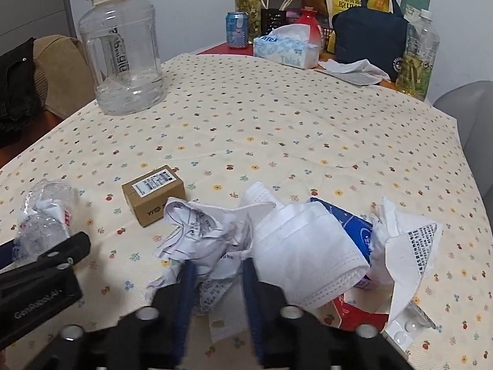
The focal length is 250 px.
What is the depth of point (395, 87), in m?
0.468
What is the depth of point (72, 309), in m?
0.154
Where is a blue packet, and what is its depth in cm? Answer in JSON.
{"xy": [355, 226], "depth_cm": 16.5}
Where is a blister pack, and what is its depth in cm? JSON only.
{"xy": [405, 330], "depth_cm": 12.7}
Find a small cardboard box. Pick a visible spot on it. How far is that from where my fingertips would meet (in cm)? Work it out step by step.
Where the fingertips would meet: at (218, 270), depth ≈ 12.9 cm
Small cardboard box: at (154, 194), depth ≈ 19.5 cm
Ahead = object depth - fingertip depth = 19.5 - 12.9 = 6.6 cm
Right of the fingertips ≈ -5.0 cm
Down from the fingertips ≈ -4.2 cm
Total distance = √(ahead² + right² + down²) = √(6.6² + (-5.0)² + (-4.2)²) = 9.3 cm
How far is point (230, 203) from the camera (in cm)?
22.1
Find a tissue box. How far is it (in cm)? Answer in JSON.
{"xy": [285, 47], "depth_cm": 46.3}
